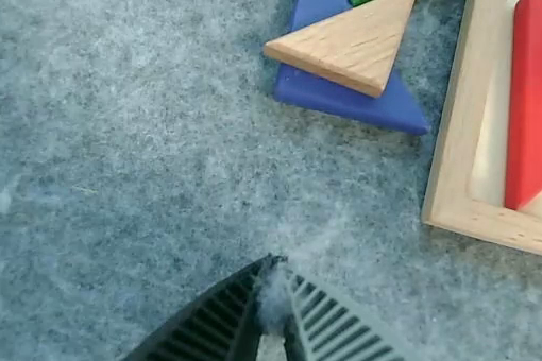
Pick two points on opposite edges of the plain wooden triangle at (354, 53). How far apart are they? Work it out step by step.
True size ≈ 2.4 cm
Opposite edges: (339, 14), (371, 95)
Apparent size = √((371 − 339)² + (95 − 14)²) = 87 px
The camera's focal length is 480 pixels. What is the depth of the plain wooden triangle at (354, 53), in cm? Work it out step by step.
Distance = focal length × true size / apparent size = 480 × 2.4 / 87 = 13.2 cm
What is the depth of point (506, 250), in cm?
14.6
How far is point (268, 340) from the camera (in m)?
0.14
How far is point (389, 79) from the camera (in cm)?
14.0
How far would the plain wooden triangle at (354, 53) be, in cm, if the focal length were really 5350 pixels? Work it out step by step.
Distance = focal length × true size / apparent size = 5350 × 2.4 / 87 = 147.6 cm
